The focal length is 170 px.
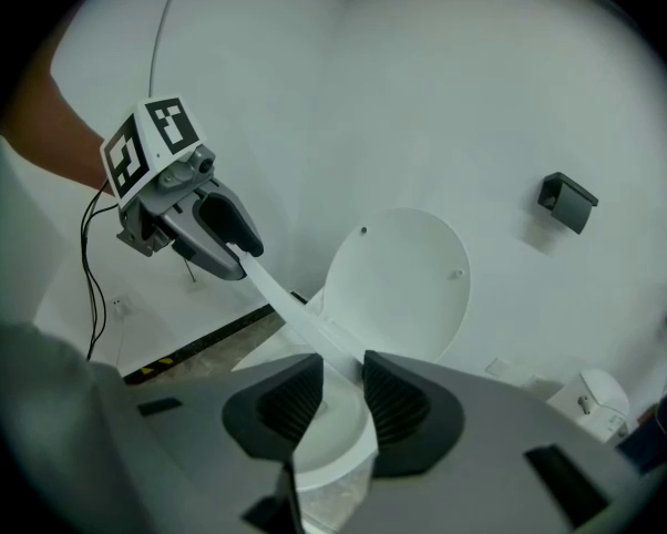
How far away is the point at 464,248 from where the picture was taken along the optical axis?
0.281 m

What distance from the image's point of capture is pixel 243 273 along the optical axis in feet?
0.519

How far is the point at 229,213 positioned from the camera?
0.192 metres

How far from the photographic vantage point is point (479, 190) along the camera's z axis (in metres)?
0.425

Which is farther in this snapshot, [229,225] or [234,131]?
[234,131]

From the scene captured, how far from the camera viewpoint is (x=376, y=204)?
0.672 m

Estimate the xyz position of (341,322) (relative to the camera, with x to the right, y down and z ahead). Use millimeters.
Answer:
(25, 170, 491)

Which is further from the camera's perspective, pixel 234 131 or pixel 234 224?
pixel 234 131

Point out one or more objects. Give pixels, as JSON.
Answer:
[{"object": "pale strip", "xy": [287, 305]}]

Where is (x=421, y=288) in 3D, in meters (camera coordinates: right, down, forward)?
(0.199, 0.048, 0.348)

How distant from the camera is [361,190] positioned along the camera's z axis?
69.0cm

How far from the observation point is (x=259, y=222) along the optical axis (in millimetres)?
765

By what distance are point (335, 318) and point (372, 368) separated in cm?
42.5

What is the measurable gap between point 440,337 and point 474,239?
405 millimetres

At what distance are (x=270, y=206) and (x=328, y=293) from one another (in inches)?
21.50

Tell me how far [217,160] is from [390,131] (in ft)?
2.176

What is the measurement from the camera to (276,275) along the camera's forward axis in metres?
1.018

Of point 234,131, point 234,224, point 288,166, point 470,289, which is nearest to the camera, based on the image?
point 234,224
